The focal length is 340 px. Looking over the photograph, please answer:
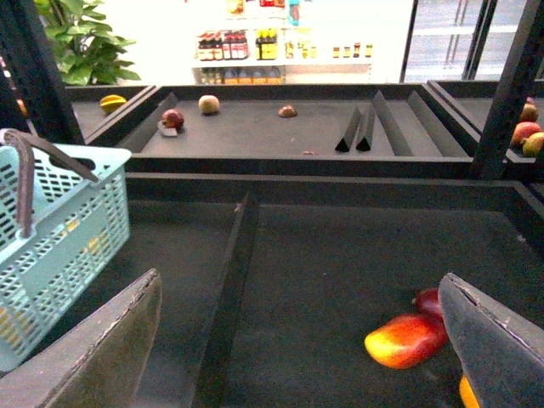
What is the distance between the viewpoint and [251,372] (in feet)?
1.615

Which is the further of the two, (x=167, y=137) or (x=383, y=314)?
(x=167, y=137)

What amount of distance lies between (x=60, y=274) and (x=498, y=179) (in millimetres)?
925

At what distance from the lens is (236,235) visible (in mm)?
636

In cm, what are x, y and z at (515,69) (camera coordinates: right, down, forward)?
(46.7, -26.7, 64.3)

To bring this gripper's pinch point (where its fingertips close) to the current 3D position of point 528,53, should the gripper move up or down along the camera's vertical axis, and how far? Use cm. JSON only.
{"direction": "up", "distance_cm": 30.9}

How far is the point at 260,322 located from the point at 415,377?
243 mm

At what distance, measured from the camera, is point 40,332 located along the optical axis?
486 mm

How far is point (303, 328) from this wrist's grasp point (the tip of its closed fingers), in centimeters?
48.4

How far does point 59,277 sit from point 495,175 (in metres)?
0.906

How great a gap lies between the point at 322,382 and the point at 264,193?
480mm

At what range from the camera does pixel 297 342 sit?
1.738ft

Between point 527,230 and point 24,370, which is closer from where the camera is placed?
point 24,370

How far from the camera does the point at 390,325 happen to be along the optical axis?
0.504 m

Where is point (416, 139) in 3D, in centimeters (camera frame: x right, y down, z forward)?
(47.1, -22.3, 109.6)

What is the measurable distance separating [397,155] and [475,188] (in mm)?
296

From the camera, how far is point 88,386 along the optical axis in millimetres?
67

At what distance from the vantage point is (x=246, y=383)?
47.8 cm

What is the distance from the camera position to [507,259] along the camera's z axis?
2.194 ft

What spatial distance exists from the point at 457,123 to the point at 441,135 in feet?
0.182

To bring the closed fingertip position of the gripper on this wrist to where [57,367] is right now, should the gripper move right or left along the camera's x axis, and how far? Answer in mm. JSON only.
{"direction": "left", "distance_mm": 48}

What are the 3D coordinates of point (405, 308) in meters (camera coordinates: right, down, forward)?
(0.223, 0.169, 0.564)

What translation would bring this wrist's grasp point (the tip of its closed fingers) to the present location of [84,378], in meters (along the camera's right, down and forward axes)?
(-0.044, 0.011, -0.036)

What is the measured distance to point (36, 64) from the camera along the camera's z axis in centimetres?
78.8

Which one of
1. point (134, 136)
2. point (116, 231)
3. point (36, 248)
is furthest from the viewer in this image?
point (134, 136)

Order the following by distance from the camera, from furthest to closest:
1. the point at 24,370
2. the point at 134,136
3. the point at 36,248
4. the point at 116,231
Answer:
the point at 134,136
the point at 116,231
the point at 36,248
the point at 24,370

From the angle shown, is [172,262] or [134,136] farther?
[134,136]
